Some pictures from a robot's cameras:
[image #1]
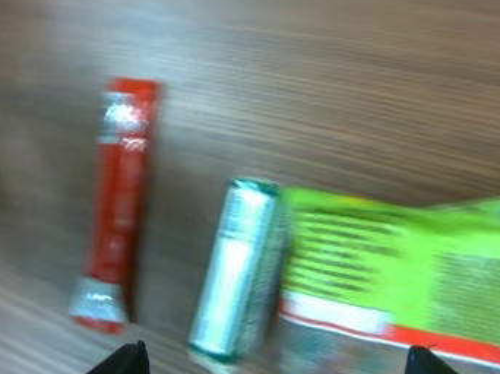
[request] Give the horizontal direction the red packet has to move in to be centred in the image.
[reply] right
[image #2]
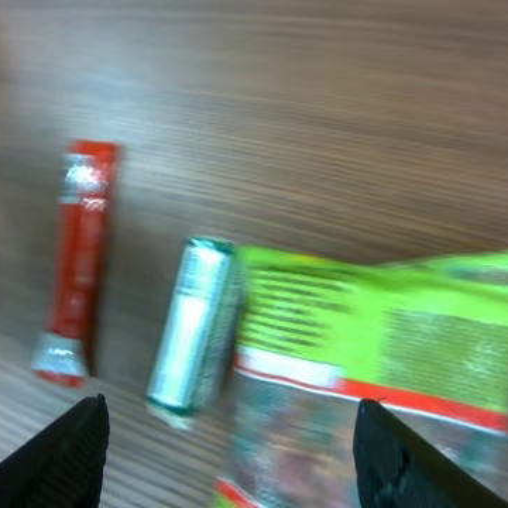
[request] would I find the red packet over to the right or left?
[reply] left
